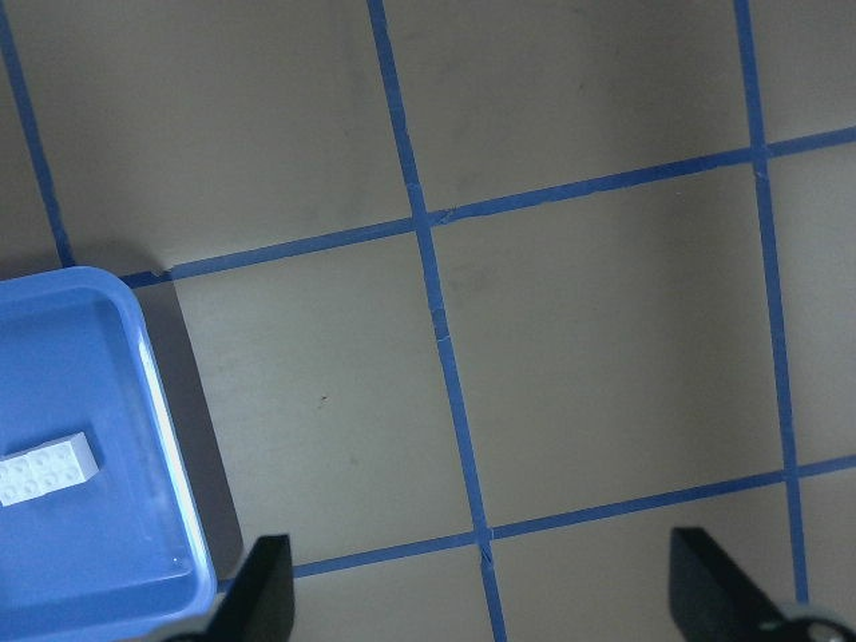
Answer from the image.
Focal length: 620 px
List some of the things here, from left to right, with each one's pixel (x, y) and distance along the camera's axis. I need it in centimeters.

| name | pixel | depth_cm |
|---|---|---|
| white rectangular block | [62, 463] | 43.1 |
| blue plastic tray | [121, 553] | 46.4 |

